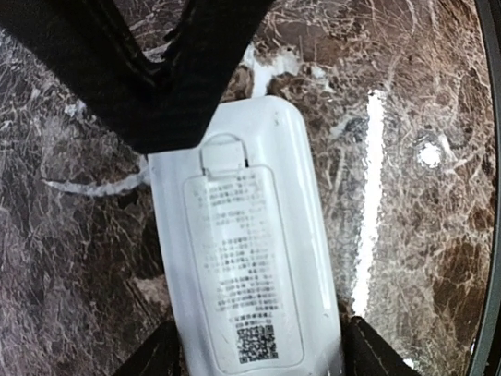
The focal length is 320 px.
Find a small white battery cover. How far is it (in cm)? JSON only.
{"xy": [243, 237], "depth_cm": 8.1}
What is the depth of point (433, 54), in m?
0.111
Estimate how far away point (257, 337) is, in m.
0.077
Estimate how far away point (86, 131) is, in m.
0.112
